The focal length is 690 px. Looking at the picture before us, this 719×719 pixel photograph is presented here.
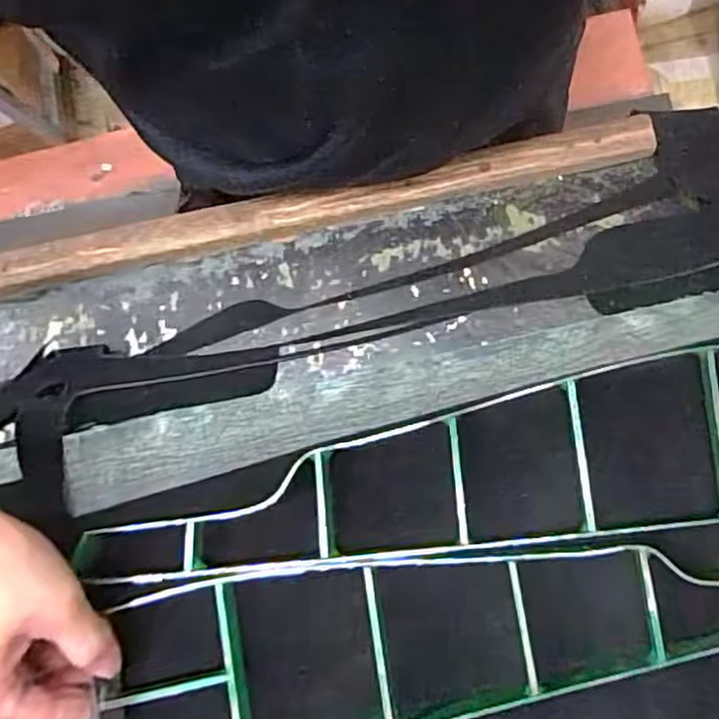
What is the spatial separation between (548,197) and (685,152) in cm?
10.7

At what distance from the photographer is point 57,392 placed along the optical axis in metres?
0.513

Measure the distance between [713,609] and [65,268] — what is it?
19.10 inches

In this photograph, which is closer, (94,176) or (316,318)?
(316,318)

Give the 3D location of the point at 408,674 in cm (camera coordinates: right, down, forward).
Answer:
(3.5, 18.3, 45.0)

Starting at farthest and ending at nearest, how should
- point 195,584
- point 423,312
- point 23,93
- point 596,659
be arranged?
point 23,93 > point 423,312 > point 195,584 > point 596,659

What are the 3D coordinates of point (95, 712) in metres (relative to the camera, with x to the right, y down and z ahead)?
(-0.140, 0.189, 0.450)

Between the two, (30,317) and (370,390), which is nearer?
(370,390)

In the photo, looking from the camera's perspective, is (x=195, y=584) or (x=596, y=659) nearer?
(x=596, y=659)

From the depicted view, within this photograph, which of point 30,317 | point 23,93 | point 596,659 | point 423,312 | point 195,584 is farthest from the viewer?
point 23,93

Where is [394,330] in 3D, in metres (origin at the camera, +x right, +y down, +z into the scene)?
(0.028, -0.025, 0.499)

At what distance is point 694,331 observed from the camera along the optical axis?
43.7 cm

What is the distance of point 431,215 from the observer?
50.3 centimetres

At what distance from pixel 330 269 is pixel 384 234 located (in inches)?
1.83

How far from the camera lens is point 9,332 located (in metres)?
0.548

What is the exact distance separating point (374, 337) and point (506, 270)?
0.107 meters

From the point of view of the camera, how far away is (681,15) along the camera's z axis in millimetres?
1483

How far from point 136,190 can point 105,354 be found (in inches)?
47.49

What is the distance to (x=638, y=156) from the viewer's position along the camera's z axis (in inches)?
18.59

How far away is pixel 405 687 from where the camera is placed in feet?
1.464

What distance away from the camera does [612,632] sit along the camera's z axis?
41.1 centimetres

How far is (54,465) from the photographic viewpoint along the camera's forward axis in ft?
1.657

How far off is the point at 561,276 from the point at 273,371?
216 millimetres
